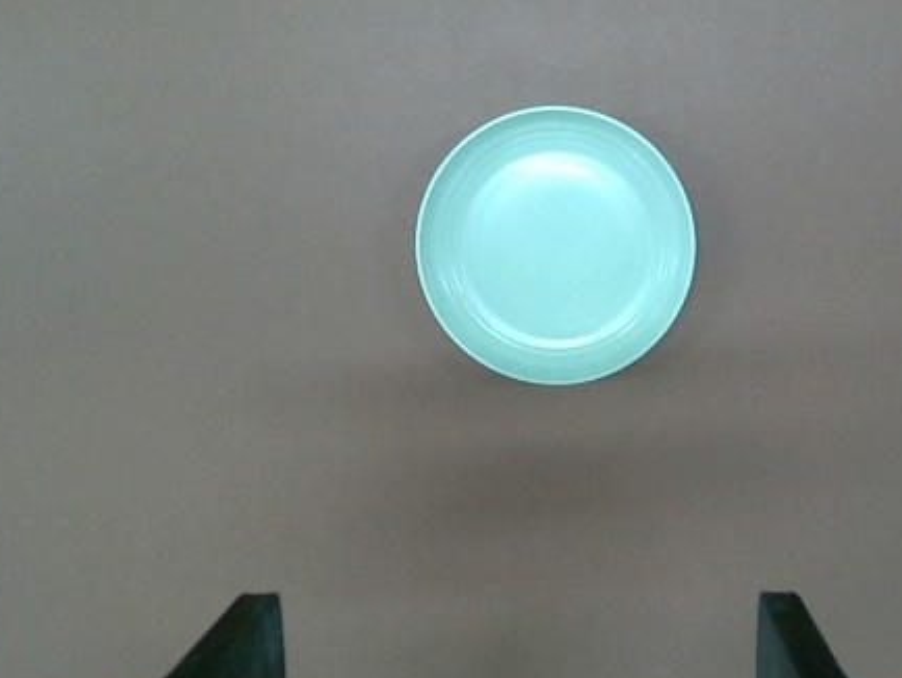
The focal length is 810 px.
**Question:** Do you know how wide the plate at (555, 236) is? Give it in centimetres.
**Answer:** 19.7cm

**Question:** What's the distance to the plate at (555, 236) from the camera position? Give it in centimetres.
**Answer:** 58.8cm

